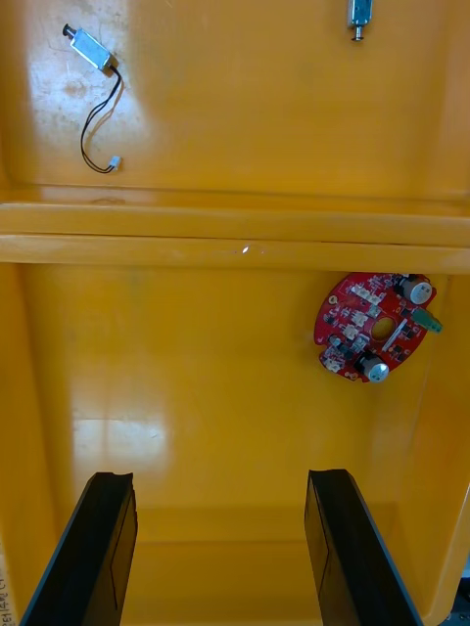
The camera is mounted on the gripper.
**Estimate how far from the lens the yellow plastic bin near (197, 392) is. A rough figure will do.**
It's 29 cm away.

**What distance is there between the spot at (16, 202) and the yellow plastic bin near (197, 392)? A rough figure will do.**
Looks like 18 cm.

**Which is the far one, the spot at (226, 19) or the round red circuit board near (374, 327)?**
The more distant is the round red circuit board near (374, 327).

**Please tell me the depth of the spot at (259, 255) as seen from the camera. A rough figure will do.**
That's 20 cm.

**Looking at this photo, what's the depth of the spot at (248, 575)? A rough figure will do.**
Maybe 32 cm.

